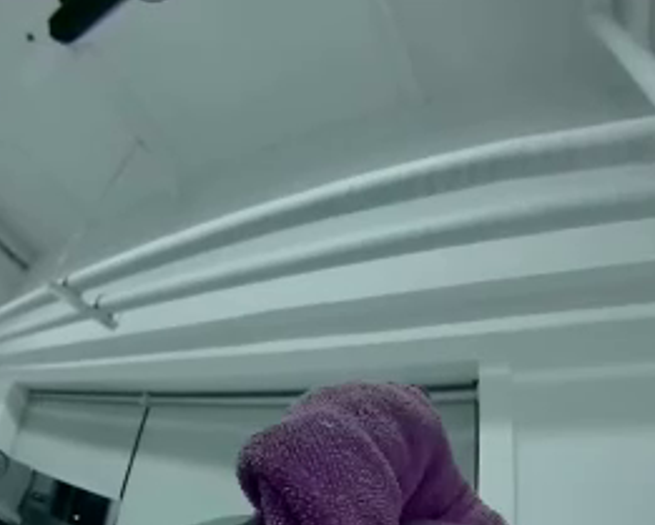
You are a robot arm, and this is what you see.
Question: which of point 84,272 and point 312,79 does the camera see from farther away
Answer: point 312,79

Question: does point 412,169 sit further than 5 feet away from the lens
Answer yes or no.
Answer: no

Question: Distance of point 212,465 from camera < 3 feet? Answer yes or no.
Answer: no

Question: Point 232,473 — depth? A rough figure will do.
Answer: about 5 feet

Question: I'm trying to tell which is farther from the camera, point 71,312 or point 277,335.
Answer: point 71,312

